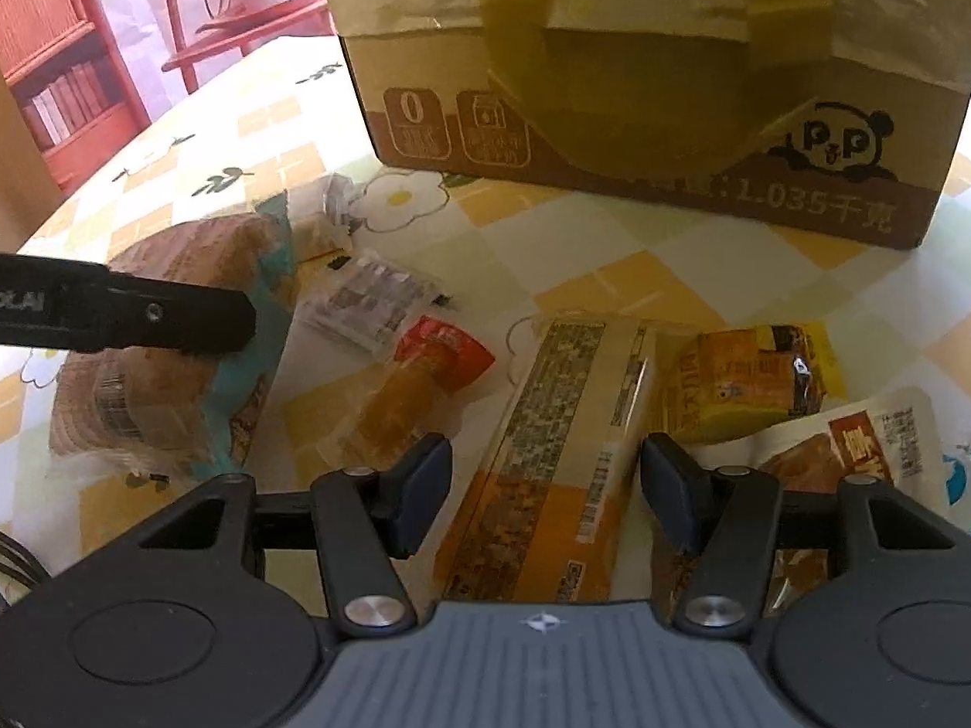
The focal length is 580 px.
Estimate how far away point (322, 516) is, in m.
0.08
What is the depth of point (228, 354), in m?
0.15
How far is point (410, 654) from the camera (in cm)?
4.9
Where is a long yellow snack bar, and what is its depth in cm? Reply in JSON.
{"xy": [556, 448], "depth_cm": 14.9}
